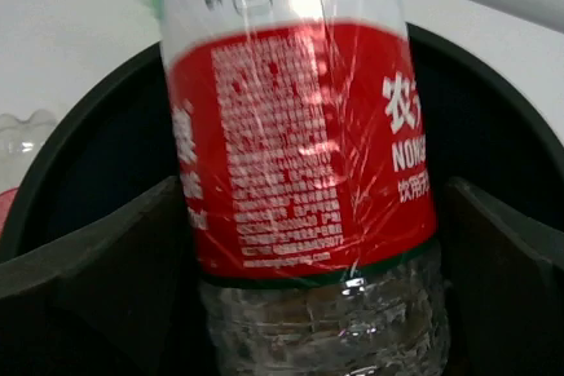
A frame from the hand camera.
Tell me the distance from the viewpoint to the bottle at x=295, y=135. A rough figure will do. About 11 cm
